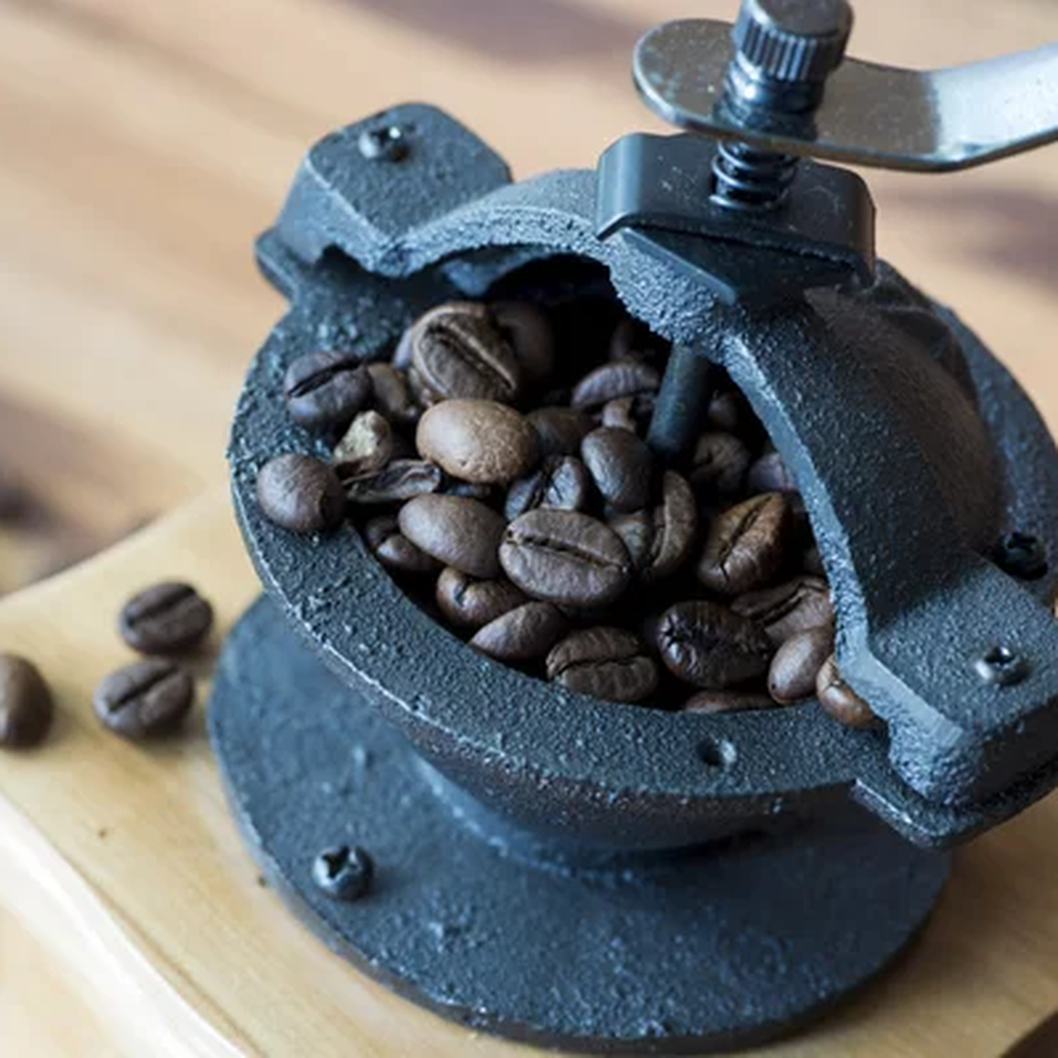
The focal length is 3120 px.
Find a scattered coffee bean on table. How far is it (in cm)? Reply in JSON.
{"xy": [6, 701], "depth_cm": 29.4}
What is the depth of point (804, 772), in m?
0.25
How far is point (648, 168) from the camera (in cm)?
24.6
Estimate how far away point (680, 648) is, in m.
0.26
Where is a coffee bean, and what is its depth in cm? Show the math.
Pixel: (478, 441)
Edges: (417, 428), (536, 454)
Apparent span = √((536 − 417)² + (454 − 428)²) = 122 px
Actual span ≈ 1.0 cm
Depth = focal length × actual span ÷ apparent span = 3120 × 1.0 ÷ 122 = 25.6 cm
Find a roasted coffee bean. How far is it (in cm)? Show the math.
Pixel: (566, 558)
Edges: (505, 539), (629, 579)
Apparent span = √((629 − 505)² + (579 − 539)²) = 130 px
Actual span ≈ 1.1 cm
Depth = focal length × actual span ÷ apparent span = 3120 × 1.1 ÷ 130 = 26.4 cm
